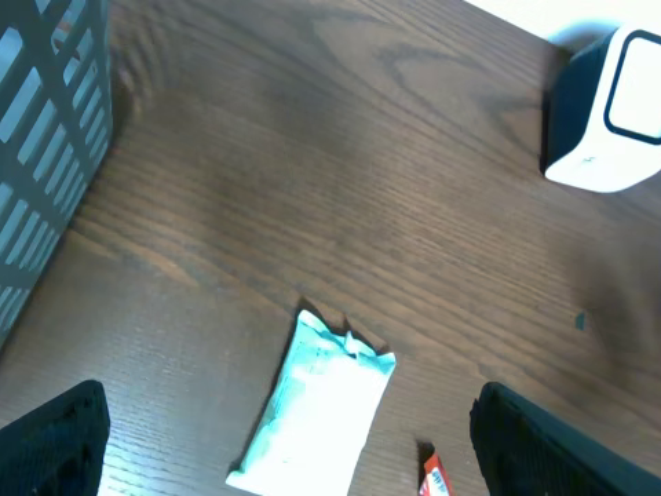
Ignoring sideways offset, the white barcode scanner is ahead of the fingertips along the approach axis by 32.0 cm.
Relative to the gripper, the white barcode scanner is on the right.
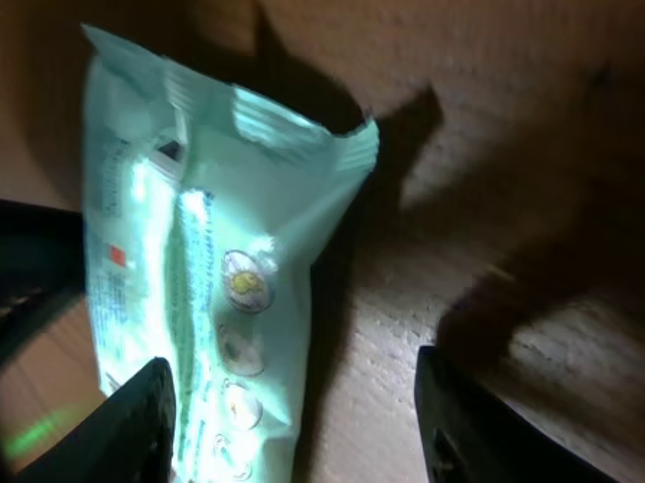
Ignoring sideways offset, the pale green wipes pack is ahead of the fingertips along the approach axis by 3.0 cm.
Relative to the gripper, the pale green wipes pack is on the left.
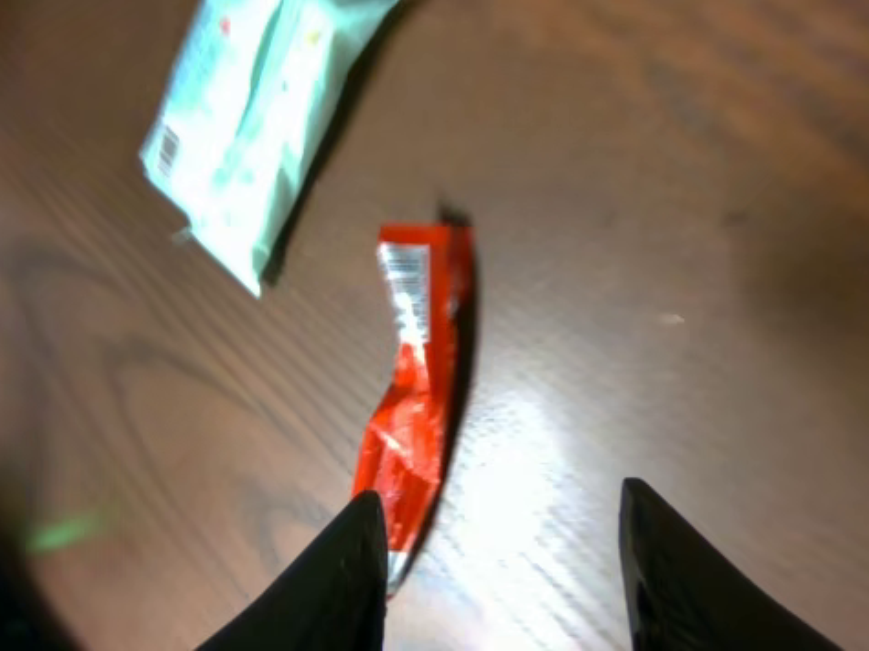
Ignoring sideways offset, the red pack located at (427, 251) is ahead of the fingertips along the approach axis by 11.9 cm.
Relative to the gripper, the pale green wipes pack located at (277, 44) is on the left.
